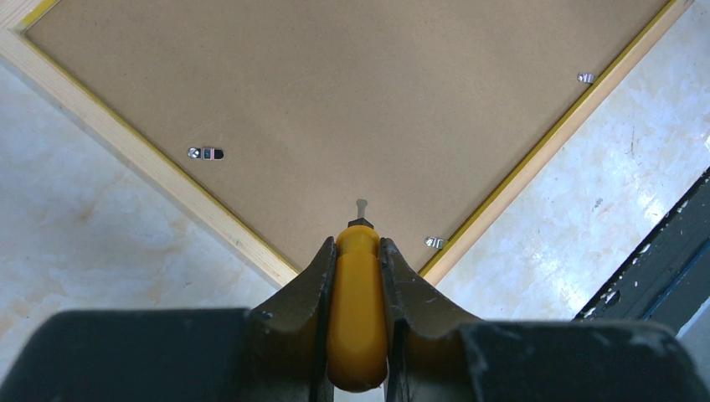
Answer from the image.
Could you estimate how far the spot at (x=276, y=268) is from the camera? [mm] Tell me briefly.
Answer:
Maybe 282 mm.
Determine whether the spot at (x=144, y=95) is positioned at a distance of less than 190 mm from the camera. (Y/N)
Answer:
N
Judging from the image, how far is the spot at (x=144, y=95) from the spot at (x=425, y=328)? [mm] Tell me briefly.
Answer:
Roughly 249 mm.
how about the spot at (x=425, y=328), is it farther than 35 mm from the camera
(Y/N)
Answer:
Y
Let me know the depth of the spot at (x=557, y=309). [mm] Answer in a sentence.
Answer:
The camera is 369 mm from the spot at (x=557, y=309).
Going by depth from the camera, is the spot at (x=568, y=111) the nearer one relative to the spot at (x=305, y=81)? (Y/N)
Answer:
N
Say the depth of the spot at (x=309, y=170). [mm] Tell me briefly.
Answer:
272 mm or so.
